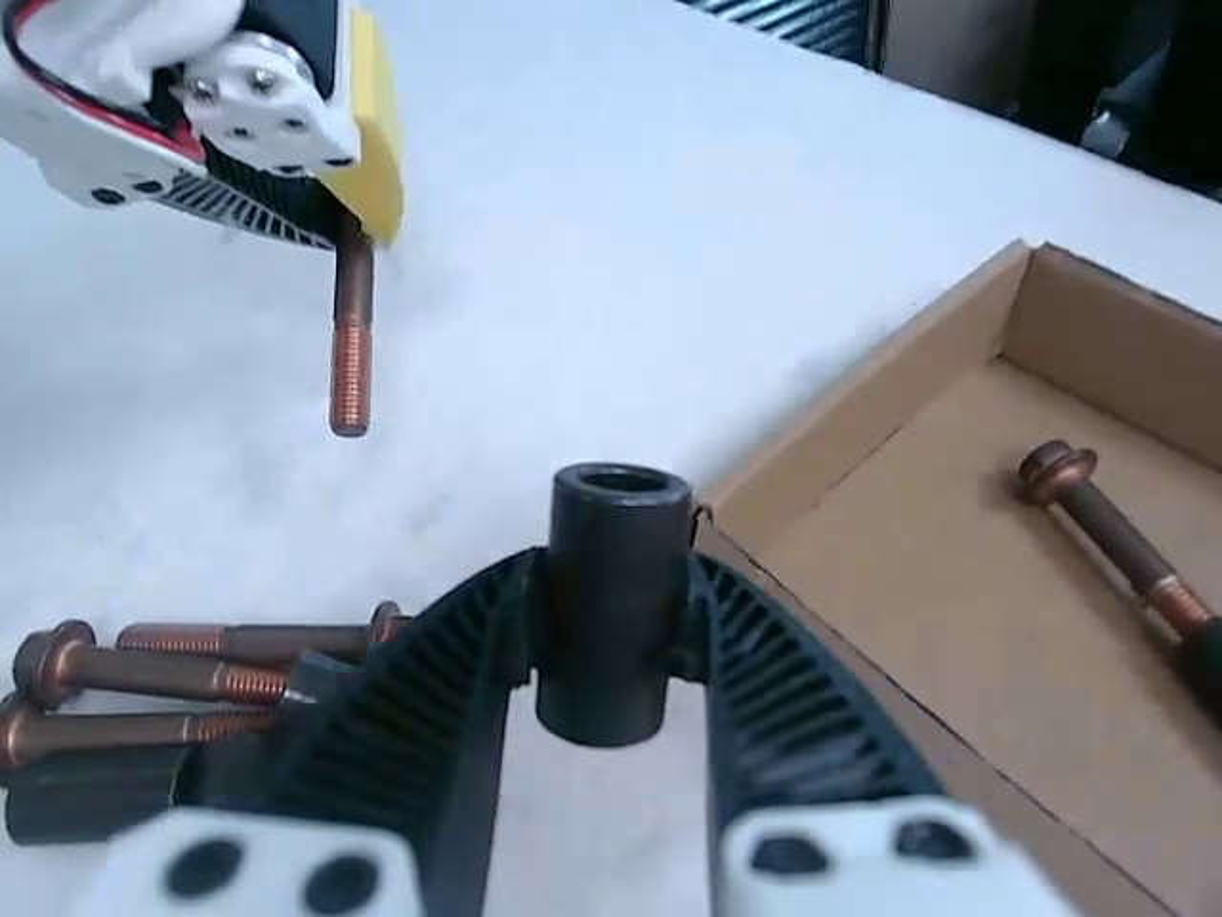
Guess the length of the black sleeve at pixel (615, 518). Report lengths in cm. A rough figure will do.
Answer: around 4 cm
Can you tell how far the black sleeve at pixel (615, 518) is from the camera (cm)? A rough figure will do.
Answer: around 12 cm
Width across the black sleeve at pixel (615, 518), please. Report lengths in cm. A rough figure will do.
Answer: around 2 cm
